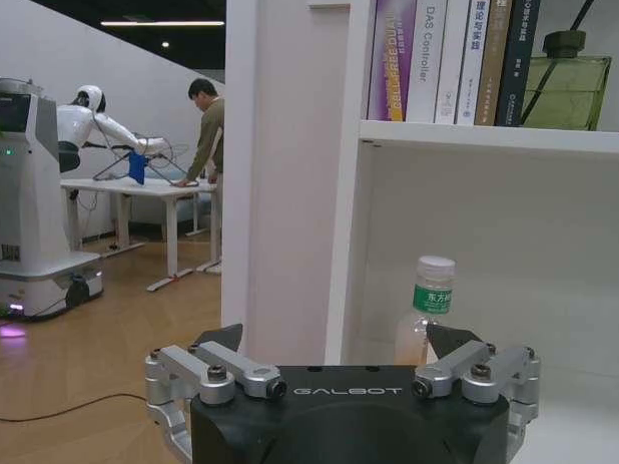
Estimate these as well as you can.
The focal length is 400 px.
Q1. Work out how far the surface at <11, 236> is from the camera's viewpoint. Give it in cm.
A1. 222.9

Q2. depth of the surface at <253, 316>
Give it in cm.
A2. 74.1

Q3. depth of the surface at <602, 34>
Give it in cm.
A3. 53.0

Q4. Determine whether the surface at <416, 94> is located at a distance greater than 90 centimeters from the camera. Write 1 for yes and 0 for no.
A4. 0

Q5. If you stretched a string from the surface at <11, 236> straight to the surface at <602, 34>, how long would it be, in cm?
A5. 270.2

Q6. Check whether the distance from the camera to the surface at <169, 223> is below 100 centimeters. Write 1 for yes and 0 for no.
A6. 0

